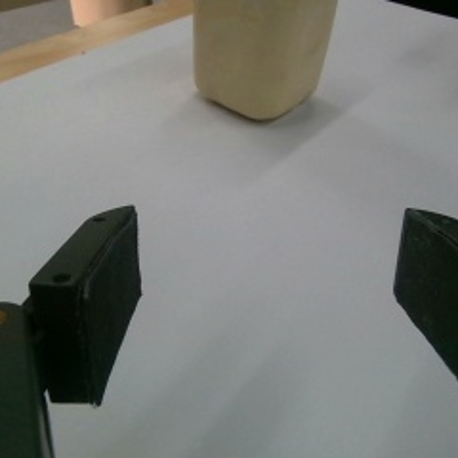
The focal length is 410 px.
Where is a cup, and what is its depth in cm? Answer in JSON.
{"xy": [262, 50], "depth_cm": 27.1}
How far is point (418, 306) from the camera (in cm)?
9.3
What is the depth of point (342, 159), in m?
0.288
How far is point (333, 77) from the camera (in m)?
0.381
